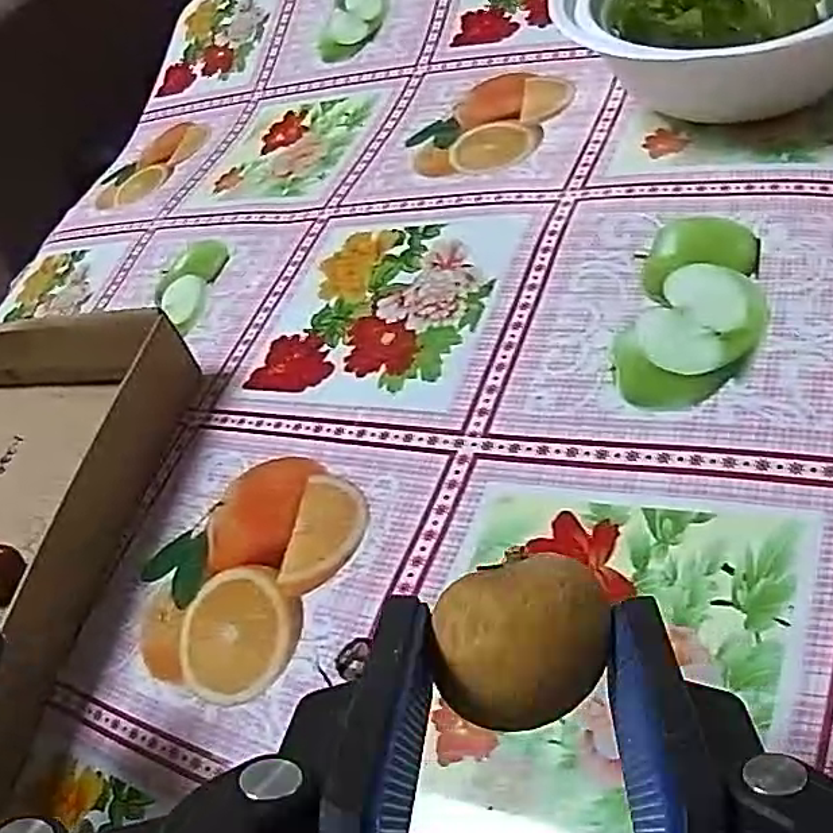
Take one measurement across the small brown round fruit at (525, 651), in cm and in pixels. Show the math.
True size ≈ 2.5 cm
Edge pixels: (514, 556), (534, 728)
Size in the image = √((534 - 514)² + (728 - 556)²) = 173 px
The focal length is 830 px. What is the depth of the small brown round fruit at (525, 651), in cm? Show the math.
Distance = focal length × true size / size in the image = 830 × 2.5 / 173 = 12.0 cm
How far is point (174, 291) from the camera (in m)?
0.378
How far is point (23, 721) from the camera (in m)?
0.223
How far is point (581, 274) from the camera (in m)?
0.293
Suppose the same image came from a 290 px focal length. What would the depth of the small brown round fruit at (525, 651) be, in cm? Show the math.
Distance = focal length × true size / size in the image = 290 × 2.5 / 173 = 4.2 cm
